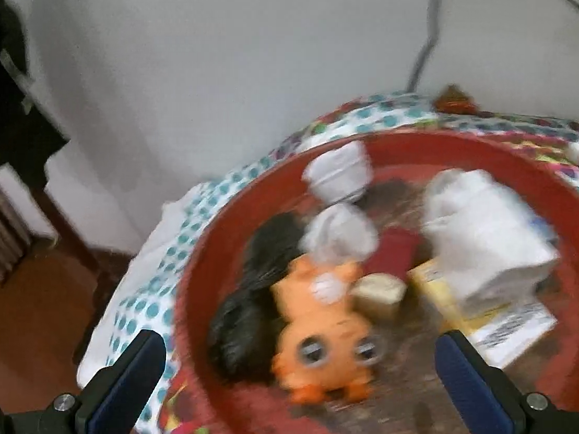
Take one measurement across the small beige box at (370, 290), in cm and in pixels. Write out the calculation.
Actual size ≈ 3.0 cm
Edges: (355, 282), (398, 305)
Size in the image = √((398 - 355)² + (305 - 282)²) = 49 px
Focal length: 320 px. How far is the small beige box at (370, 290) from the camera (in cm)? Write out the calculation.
Distance from the camera = focal length · actual size / size in the image = 320 · 3.0 / 49 = 19.6 cm
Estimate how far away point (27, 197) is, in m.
1.43
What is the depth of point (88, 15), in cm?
46.0
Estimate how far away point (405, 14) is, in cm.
34.0
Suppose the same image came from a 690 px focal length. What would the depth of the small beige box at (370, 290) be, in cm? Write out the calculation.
Distance from the camera = focal length · actual size / size in the image = 690 · 3.0 / 49 = 42.2 cm
